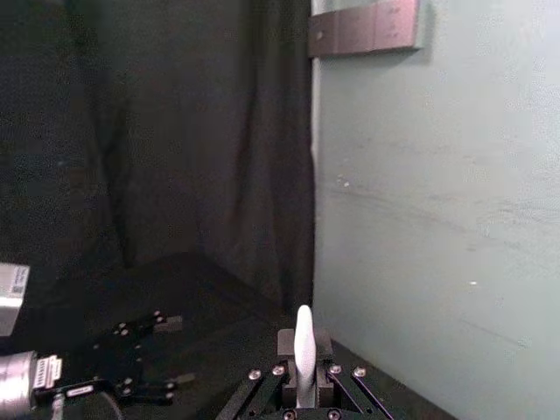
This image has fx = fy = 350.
[request] I want to know how far point (310, 213) is from the camera.
(A) 103 millimetres
(B) 446 millimetres
(C) 214 millimetres
(D) 928 millimetres
[reply] D
[request] Point (332, 238) vs point (202, 300): is the first one nearer the camera?
(A) Yes
(B) No
[reply] B
[request] Figure out whether point (199, 164) or point (439, 85) is nearer the camera.
(A) point (199, 164)
(B) point (439, 85)
[reply] B
[request] Is it more than 400 millimetres from the camera to point (505, 353)?
(A) No
(B) Yes
[reply] B
[request] Any idea how far point (199, 164) is from point (439, 85)?
(A) 346 millimetres
(B) 218 millimetres
(C) 549 millimetres
(D) 872 millimetres
[reply] C
[request] From this vantage point, how far off is point (544, 394)?
(A) 642 millimetres
(B) 341 millimetres
[reply] A
[request] Distance from point (505, 353) to point (544, 394)?
(A) 187 millimetres
(B) 87 millimetres
[reply] B
